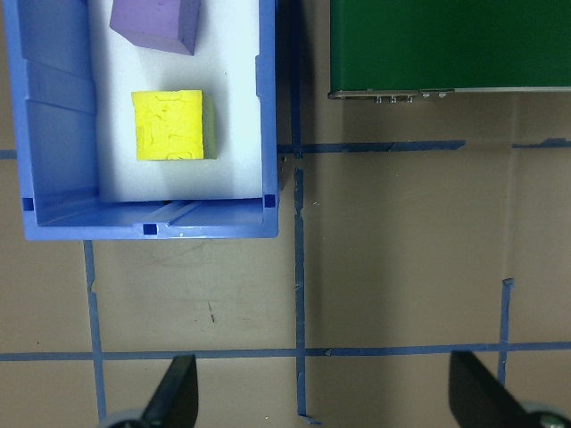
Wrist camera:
real distance point (523, 37) to point (4, 209) = 22 in
point (304, 403) distance from point (70, 17) = 19 in
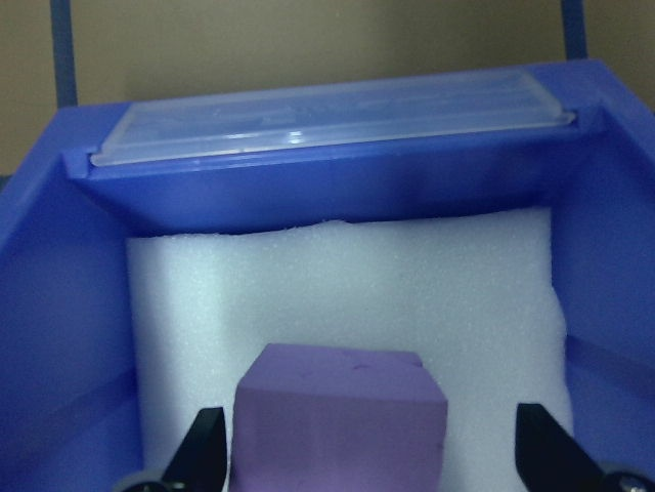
real distance point (586, 440) to point (303, 368) = 4 in
point (357, 140) distance from point (51, 149) = 4 in
